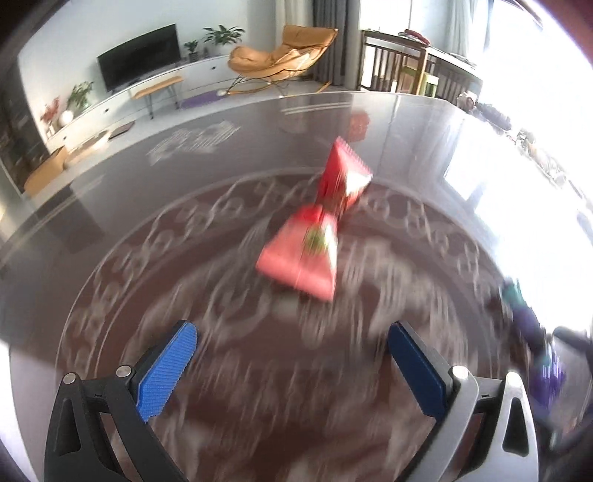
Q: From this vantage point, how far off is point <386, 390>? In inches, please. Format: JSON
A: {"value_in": 3.9}
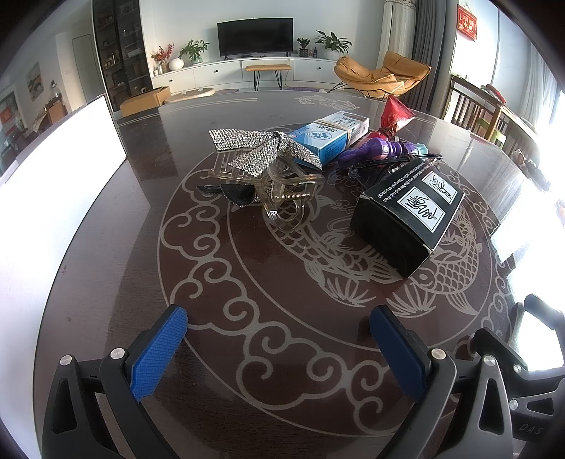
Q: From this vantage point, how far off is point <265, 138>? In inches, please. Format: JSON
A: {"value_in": 4.6}
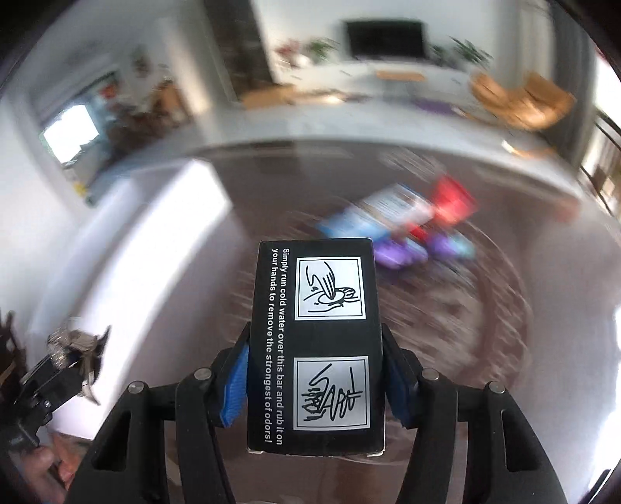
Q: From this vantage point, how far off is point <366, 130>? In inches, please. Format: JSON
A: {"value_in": 62.5}
